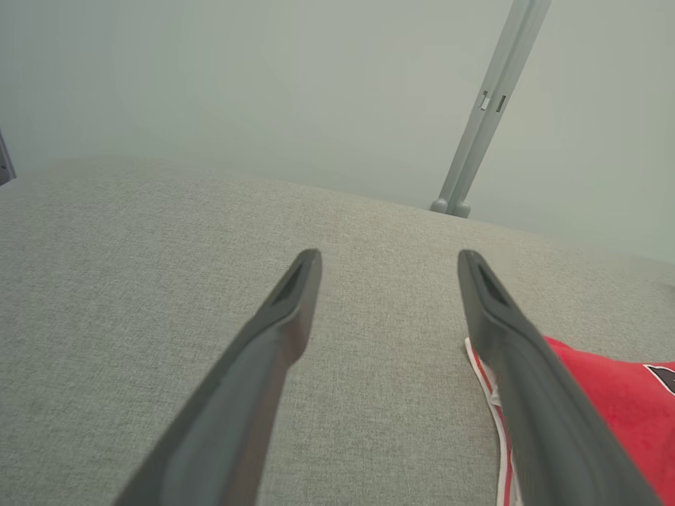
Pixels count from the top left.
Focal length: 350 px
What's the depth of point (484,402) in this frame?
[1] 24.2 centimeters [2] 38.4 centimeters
1
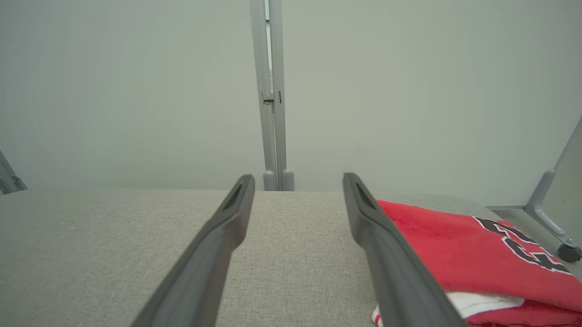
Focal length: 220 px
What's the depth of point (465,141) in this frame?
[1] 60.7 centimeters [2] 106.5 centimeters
1
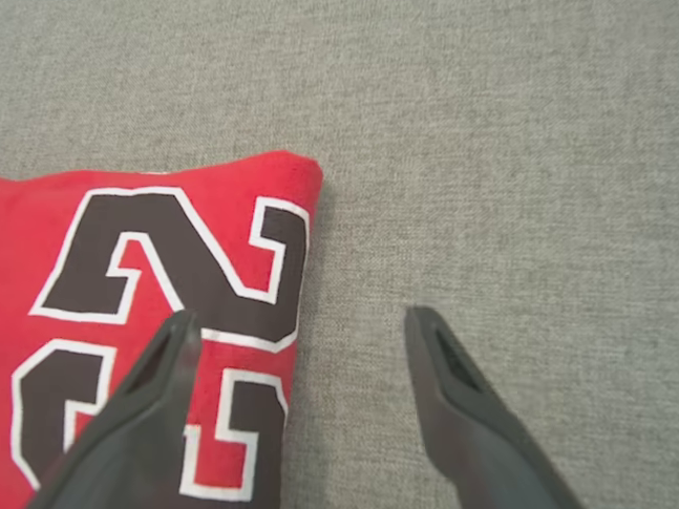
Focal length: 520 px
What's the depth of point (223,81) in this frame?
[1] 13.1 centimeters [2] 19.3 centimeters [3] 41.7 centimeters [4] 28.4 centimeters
2
